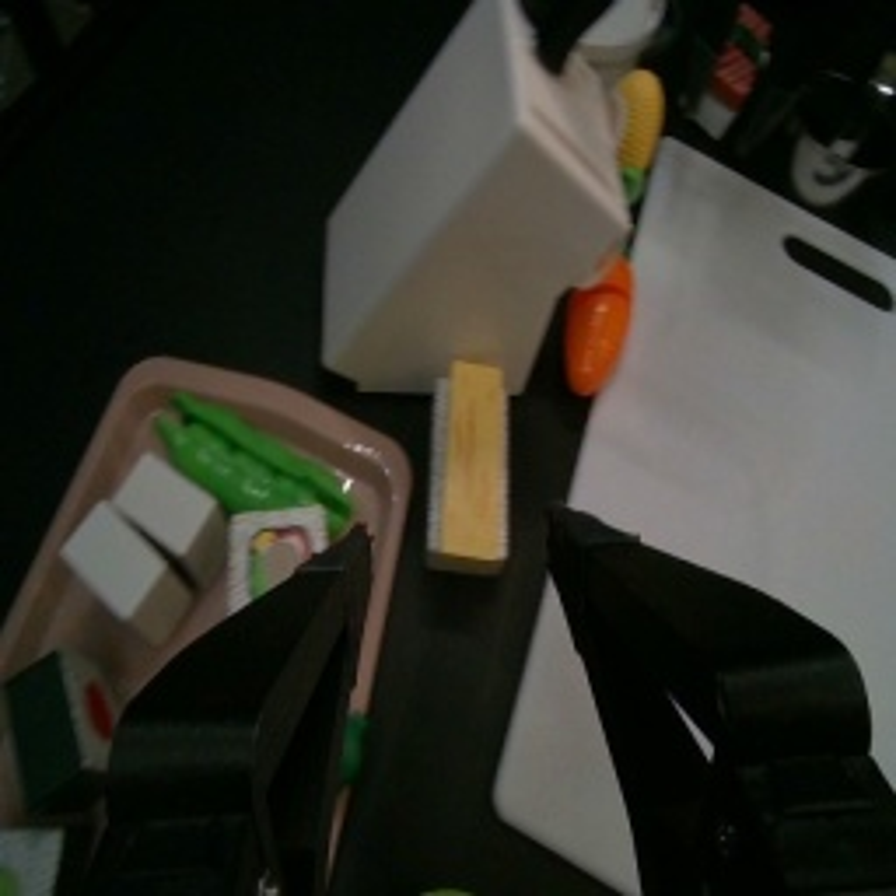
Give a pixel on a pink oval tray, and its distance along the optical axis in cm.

x=85, y=456, 25.4 centimeters

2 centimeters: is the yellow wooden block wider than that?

yes

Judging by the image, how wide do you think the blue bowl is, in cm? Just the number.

no blue bowl in this image

